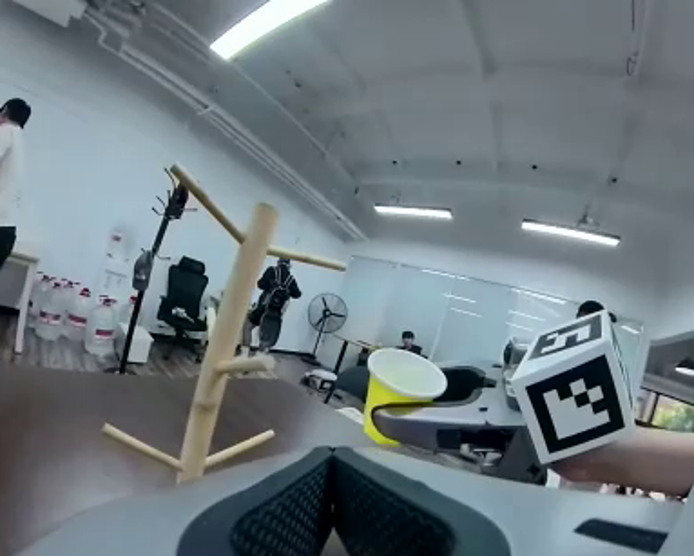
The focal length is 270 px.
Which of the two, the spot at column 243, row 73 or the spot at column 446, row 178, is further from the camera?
the spot at column 446, row 178
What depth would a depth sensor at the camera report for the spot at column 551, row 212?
3.79m
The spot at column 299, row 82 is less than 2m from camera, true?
no
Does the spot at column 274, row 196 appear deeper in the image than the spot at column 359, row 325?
no
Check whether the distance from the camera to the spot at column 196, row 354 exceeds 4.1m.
no
